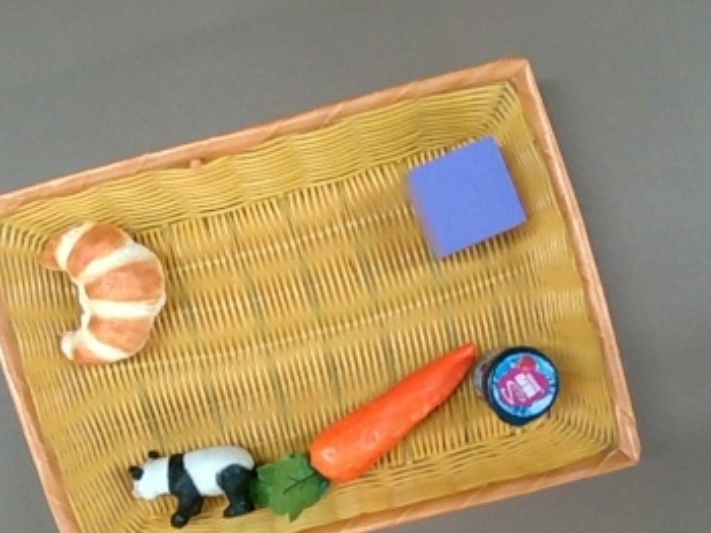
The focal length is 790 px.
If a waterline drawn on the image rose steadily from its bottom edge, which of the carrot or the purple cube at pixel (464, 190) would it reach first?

The carrot.

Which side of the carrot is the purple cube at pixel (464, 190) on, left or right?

Right.

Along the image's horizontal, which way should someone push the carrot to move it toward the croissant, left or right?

Left.

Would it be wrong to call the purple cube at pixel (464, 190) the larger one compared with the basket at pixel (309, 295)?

Yes.

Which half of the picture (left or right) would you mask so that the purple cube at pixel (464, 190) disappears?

Right.

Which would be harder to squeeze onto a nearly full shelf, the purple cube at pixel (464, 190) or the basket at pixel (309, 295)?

The basket.

